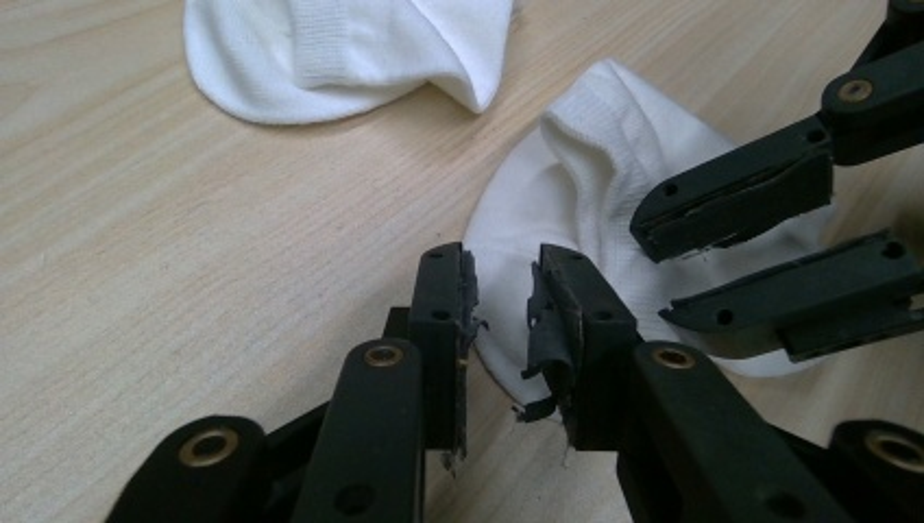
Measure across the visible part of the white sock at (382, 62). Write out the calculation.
Physical size ≈ 9.3 cm
Edges: (188, 62), (502, 62)
Apparent size = 502 - 188 = 314 px
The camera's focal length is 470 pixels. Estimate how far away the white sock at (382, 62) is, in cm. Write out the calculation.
Depth = focal length · physical size / apparent size = 470 · 9.3 / 314 = 13.9 cm
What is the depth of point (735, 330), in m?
0.089
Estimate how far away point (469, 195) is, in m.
0.135
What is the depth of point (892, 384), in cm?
13.1
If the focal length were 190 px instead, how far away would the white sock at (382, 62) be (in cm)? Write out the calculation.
Depth = focal length · physical size / apparent size = 190 · 9.3 / 314 = 5.6 cm
